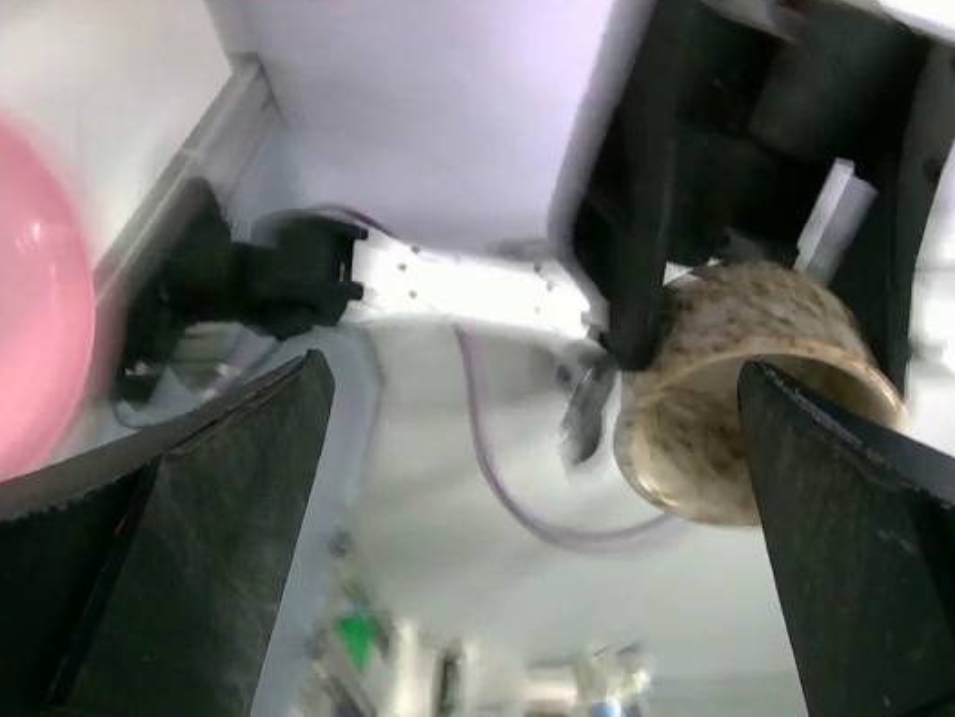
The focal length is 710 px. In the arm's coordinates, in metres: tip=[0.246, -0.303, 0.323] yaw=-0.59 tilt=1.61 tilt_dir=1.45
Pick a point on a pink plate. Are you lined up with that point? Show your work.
Pink plate: at (37, 264)
Going straight down, the gripper lands: left of the picture
Gap right in the picture ≈ 0.043 m
Gap up in the picture ≈ 0.226 m
Picture right, in the arm's axes = (cos(yaw), sin(yaw)) = (cos(-0.59), sin(-0.59)) = (0.831, -0.556)
Picture up, in the arm's axes = (-sin(yaw), cos(yaw)) = (0.556, 0.831)
Move = gap right × picture right + gap up × picture up = 0.043 × (0.831, -0.556) + 0.226 × (0.556, 0.831) = (0.161, 0.164) m
Target = tip + move = (0.246, -0.303) + (0.161, 0.164) = (0.407, -0.139) m
Distance to move = √(0.161² + 0.164²) = 0.230 m
Lined up (within 0.02 m)? 0.230 ≥ 0.02, so no
